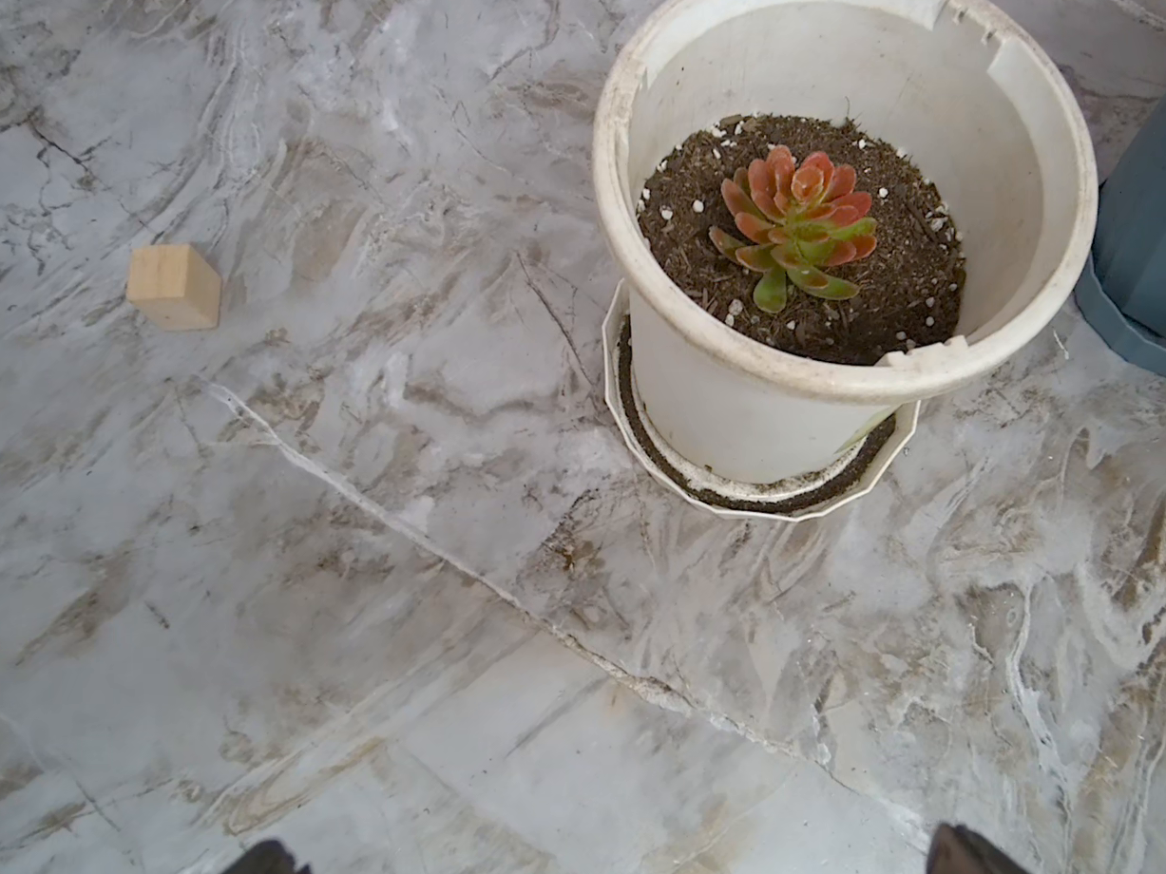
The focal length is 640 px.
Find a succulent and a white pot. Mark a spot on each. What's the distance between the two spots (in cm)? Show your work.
Succulent: pixel (797, 208), depth ≈ 24.0 cm
White pot: pixel (830, 34), depth ≈ 24.4 cm
Offset across the image ≈ 6.6 cm
Depth offset = 24.4 - 24.0 = 0.4 cm
Distance = sqrt(offset across the image^2 + depth offset^2) = sqrt(6.6^2 + 0.4^2) = 6.6 cm
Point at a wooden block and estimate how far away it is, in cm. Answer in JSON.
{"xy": [177, 283], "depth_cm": 32.5}
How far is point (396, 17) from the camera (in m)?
0.40
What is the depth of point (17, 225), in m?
0.36
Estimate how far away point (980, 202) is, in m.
0.25
